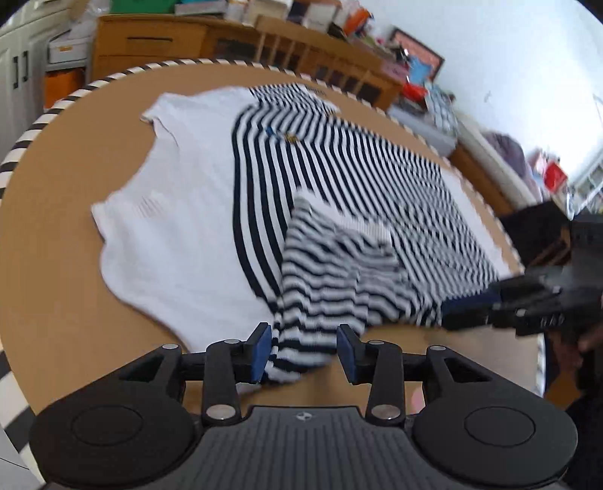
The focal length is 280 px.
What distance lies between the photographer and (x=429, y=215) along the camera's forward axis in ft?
1.271

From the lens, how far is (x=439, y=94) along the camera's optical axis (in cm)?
127.9

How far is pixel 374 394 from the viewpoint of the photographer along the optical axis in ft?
0.221

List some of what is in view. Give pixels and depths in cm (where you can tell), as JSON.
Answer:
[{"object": "wooden sideboard", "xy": [151, 42]}, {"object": "navy-and-white striped sweater", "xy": [339, 177], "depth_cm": 34.2}, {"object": "round brown table", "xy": [57, 264]}]

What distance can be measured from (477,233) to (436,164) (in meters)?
0.198

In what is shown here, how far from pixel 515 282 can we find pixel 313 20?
1.074m

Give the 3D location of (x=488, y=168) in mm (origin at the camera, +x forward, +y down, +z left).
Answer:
(1175, -480, -953)

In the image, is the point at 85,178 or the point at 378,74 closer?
the point at 85,178

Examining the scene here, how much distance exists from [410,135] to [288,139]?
439 millimetres

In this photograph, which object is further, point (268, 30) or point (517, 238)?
point (517, 238)

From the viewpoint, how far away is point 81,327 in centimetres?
12.7

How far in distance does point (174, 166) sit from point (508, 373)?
43.0cm

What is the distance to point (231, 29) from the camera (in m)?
0.711

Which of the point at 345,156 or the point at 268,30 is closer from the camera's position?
the point at 345,156

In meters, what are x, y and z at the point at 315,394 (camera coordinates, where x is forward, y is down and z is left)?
(0.163, 0.084, -0.007)

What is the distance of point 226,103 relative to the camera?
0.355 meters

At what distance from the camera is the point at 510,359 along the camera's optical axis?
0.265m

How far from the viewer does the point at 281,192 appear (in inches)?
10.84
